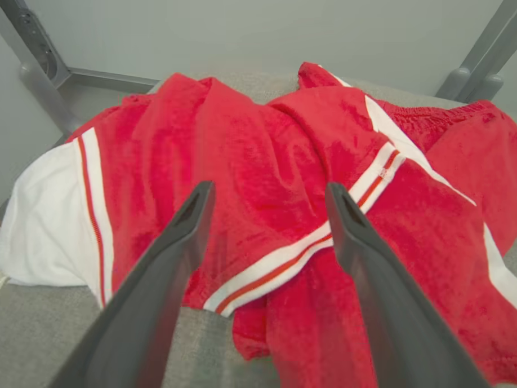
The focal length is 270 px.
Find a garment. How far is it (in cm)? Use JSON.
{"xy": [100, 194], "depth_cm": 16.7}
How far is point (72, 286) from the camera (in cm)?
17.6
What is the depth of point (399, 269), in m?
0.067
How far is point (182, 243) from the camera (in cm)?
7.7
